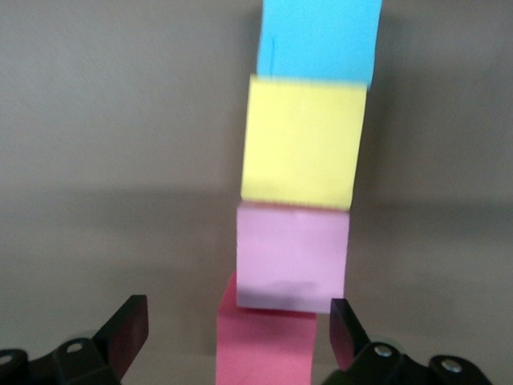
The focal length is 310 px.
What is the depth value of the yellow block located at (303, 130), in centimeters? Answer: The camera is 16 centimeters from the yellow block located at (303, 130).
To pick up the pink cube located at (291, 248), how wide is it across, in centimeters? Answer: Something like 6 centimeters.
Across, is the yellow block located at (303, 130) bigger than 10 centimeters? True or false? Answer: false
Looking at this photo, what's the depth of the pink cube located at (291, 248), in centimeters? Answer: Estimated at 16 centimeters.
